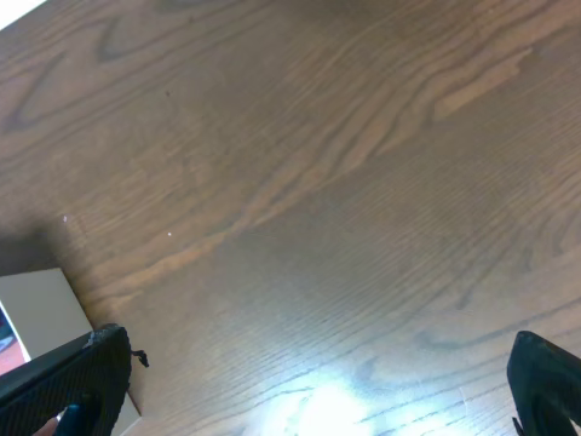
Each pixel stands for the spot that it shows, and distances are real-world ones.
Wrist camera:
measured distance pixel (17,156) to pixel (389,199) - 426 millimetres.
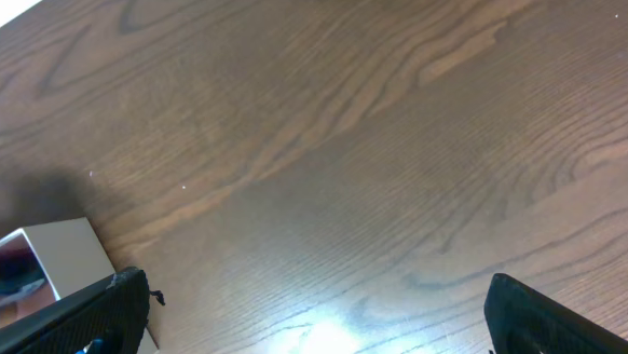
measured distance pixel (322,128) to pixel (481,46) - 207 millimetres.
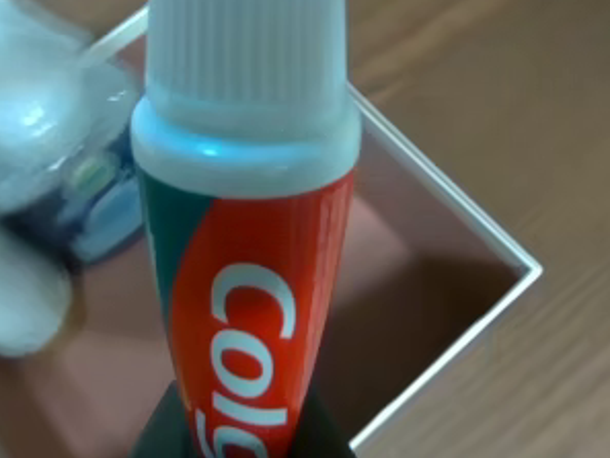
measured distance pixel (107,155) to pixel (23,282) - 61 millimetres.
